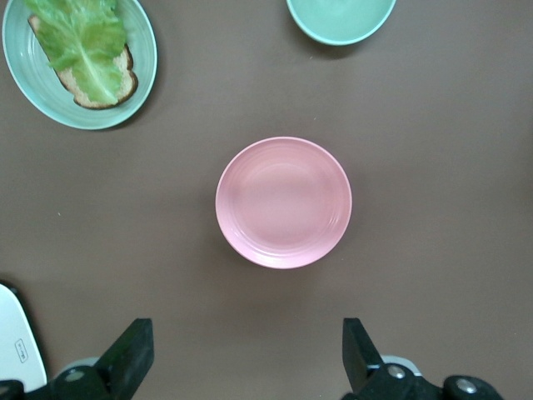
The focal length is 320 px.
<question>Left or right: which way does the blue plate at (37, 81) travel to reach the pink plate at (284, 193) in this shot?</question>
<answer>right</answer>
<question>Is the pink plate at (284, 193) more than 450 mm wide?</question>
<answer>No.</answer>
<question>Judging by the image, which way, down or up, should the pink plate at (284, 193) go to reach the blue plate at (37, 81)?</question>
<answer>up</answer>
